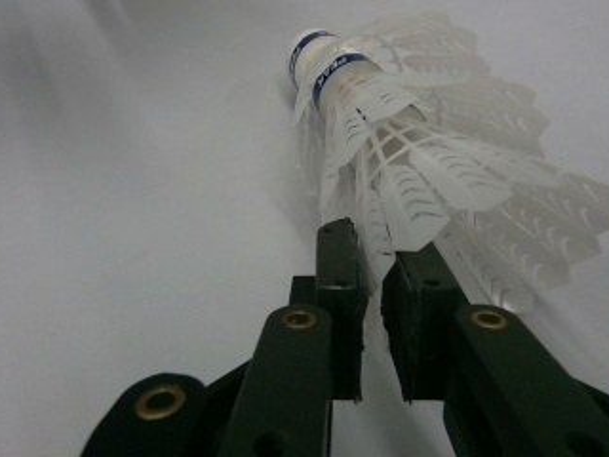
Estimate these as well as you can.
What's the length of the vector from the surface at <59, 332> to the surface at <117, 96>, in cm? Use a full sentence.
The surface at <59, 332> and the surface at <117, 96> sit about 11.0 centimeters from each other.

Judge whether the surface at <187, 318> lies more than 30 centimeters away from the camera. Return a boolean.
false

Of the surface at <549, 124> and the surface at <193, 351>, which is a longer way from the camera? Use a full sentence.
Between the surface at <549, 124> and the surface at <193, 351>, the object deeper in the scene is the surface at <549, 124>.

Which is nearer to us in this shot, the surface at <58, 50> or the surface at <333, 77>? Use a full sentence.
Measured from the camera, the closer of the surface at <58, 50> and the surface at <333, 77> is the surface at <333, 77>.

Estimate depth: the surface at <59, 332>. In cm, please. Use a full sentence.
Relative to the camera, the surface at <59, 332> sits at a depth of 13.2 centimeters.

